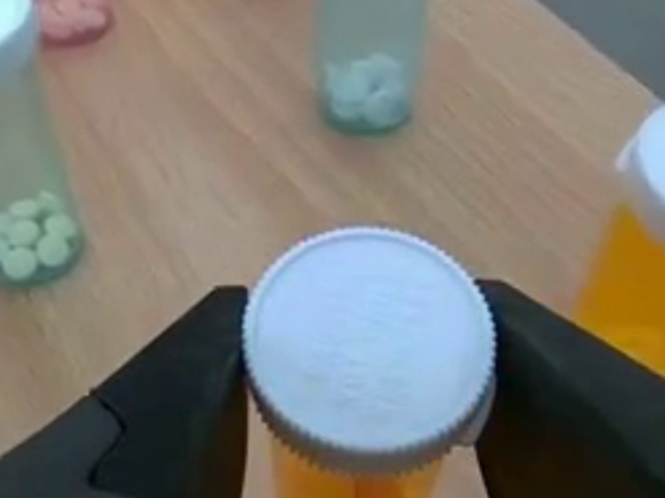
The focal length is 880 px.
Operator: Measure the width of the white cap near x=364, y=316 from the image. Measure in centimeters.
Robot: 2.6
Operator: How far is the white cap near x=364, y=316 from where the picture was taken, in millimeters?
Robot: 91
